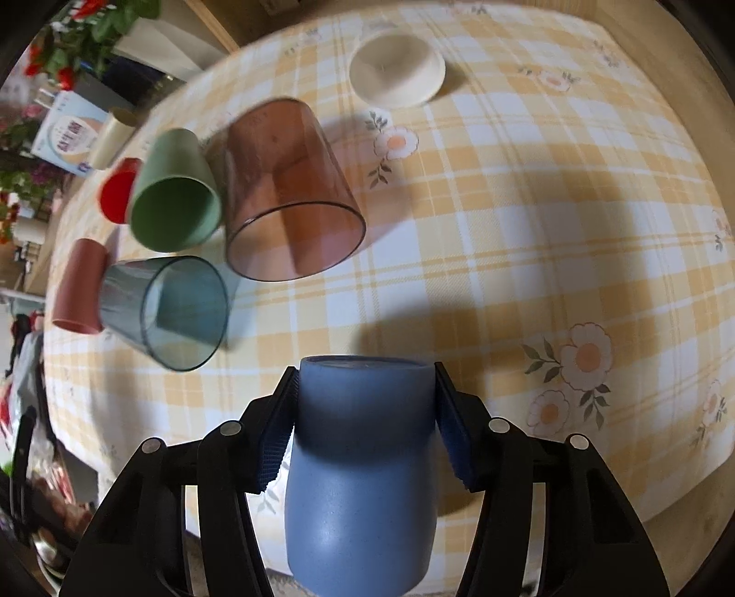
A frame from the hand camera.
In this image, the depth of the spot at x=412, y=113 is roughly 0.170m.
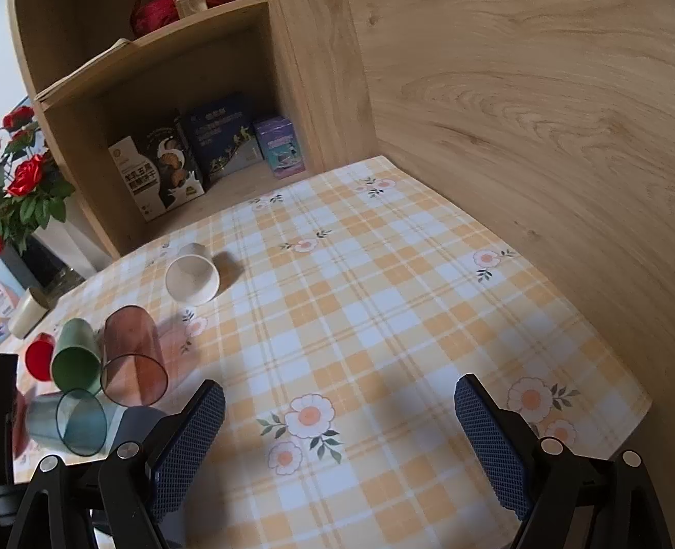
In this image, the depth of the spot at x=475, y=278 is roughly 0.302m.
